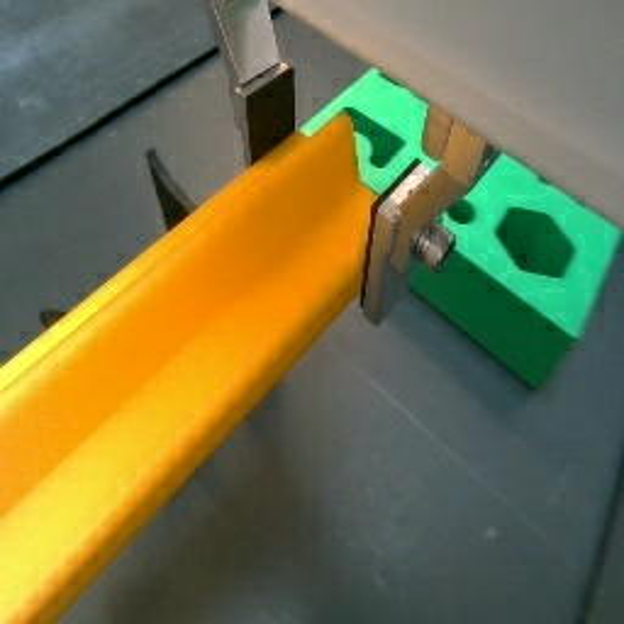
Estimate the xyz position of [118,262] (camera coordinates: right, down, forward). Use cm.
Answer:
(-15.6, -3.1, 31.5)

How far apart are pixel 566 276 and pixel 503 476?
10.6 cm

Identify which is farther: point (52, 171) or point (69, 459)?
point (52, 171)

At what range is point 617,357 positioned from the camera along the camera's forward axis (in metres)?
0.278

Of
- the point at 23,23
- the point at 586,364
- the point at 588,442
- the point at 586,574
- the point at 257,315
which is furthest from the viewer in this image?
the point at 23,23

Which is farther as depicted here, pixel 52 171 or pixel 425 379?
pixel 52 171

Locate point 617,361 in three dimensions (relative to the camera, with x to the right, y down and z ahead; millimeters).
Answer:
(229, 27, 276)

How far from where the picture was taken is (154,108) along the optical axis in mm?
418

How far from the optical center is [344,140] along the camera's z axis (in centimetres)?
13.7

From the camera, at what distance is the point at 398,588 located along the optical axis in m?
0.209

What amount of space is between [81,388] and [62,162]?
35.3 cm

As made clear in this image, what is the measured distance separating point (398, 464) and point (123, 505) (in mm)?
182

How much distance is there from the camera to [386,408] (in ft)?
0.846

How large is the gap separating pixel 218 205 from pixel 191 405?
0.047 m

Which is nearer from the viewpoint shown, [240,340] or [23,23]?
[240,340]

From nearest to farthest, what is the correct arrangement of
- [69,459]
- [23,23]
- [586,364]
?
[69,459] → [586,364] → [23,23]

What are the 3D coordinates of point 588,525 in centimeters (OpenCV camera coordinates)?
(16.9, 9.5, 22.4)

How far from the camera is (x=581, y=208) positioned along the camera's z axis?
0.277 meters

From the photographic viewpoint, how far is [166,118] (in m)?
0.410

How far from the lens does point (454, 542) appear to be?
8.65 inches

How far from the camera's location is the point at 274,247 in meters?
0.127

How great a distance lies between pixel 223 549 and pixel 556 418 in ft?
0.743

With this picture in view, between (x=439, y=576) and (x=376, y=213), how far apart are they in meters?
0.180
